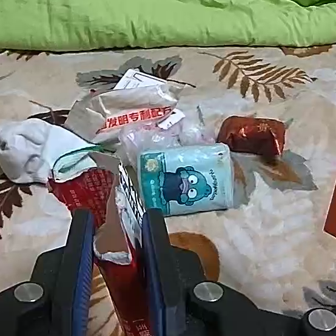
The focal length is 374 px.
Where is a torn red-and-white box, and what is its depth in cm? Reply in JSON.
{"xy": [124, 253], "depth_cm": 10.3}
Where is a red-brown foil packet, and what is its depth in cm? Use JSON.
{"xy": [251, 134], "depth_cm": 35.4}
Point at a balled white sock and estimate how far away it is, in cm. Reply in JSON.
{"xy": [30, 150], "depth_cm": 32.6}
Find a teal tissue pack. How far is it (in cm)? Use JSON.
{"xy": [189, 181], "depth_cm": 29.5}
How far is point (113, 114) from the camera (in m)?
0.352
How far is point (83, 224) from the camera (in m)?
0.107
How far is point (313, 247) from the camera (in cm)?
25.7
